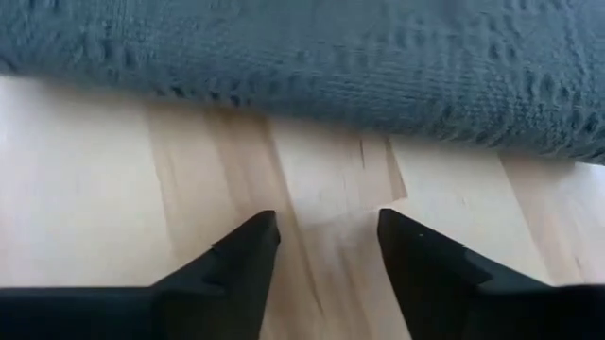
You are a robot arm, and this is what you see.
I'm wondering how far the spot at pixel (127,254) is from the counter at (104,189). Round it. 1 inch
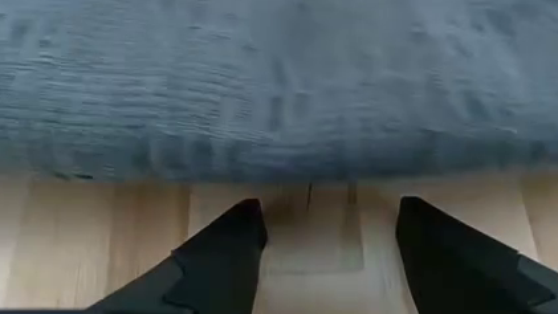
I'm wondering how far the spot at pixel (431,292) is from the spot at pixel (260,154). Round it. 2 inches
